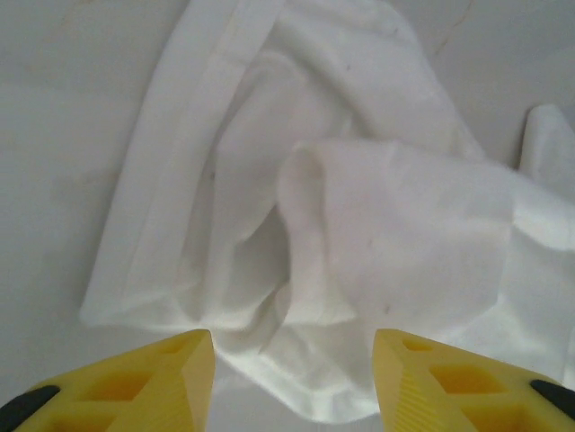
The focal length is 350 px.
How far is the t-shirt located at <359, 234> from where the picture was taken in inches? Format: JSON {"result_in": 5.4}
The t-shirt located at <359, 234> left of the gripper? Format: JSON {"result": false}
Vertical offset of the t-shirt located at <359, 234> w.r.t. gripper axis, end-effector frame. Measure in inches. Format: JSON Use signs: + is up. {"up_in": 0.2}
